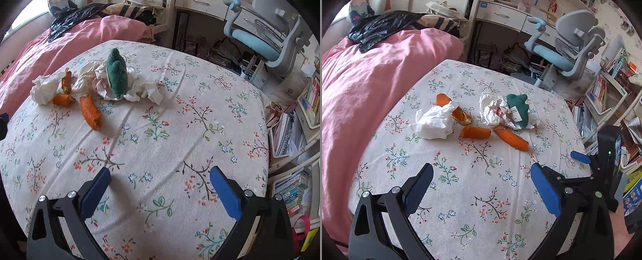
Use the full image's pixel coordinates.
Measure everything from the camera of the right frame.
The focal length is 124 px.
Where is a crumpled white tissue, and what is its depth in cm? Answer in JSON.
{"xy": [434, 123], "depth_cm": 16.0}
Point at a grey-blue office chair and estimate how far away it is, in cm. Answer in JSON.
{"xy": [561, 53], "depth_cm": 53.3}
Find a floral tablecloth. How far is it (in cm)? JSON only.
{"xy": [482, 179], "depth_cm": 17.3}
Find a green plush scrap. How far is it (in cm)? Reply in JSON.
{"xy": [519, 109], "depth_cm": 22.7}
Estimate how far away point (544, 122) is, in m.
0.292
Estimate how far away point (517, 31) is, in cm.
81.0
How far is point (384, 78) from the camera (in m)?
0.203
